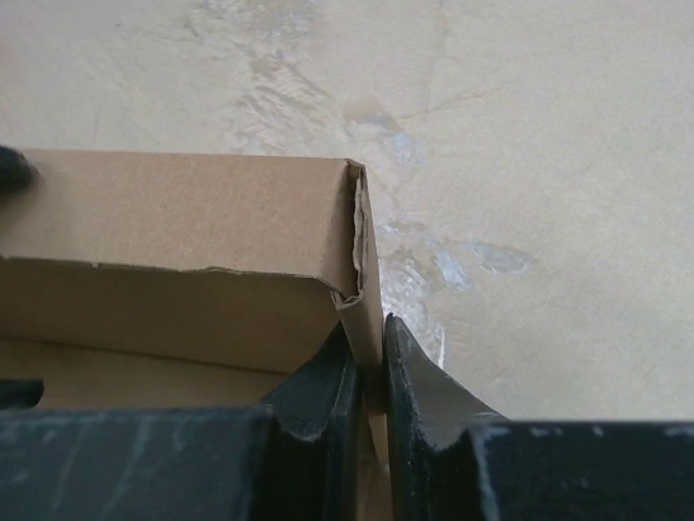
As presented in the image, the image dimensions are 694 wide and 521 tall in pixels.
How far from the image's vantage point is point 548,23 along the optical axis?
0.889 ft

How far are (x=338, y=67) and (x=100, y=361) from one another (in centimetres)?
19.4

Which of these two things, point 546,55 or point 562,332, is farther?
point 546,55

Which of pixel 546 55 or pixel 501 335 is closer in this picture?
pixel 501 335

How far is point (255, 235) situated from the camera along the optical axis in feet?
0.294

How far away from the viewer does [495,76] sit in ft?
0.859

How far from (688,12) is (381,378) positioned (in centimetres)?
27.6

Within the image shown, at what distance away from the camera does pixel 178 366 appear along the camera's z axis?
20.6cm

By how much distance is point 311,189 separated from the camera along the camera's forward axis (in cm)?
9.4

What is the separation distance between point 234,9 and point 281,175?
275 millimetres

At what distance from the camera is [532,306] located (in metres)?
0.207

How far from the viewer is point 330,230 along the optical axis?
89mm

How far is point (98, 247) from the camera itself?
94mm

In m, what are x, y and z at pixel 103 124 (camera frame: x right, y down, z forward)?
(-0.142, -0.079, 0.300)

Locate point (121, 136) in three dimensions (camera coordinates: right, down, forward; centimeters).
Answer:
(-12.9, -7.1, 29.4)

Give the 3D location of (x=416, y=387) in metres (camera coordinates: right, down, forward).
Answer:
(0.013, 0.023, 0.088)

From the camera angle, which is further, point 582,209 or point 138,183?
point 582,209

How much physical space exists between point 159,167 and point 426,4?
0.819ft

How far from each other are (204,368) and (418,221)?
0.374 ft

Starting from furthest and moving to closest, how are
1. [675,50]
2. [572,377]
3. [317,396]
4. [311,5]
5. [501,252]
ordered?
[311,5] > [675,50] > [501,252] > [572,377] > [317,396]

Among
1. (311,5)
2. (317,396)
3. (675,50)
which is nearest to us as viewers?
(317,396)

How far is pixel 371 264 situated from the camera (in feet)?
0.327

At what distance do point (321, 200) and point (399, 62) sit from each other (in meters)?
0.214
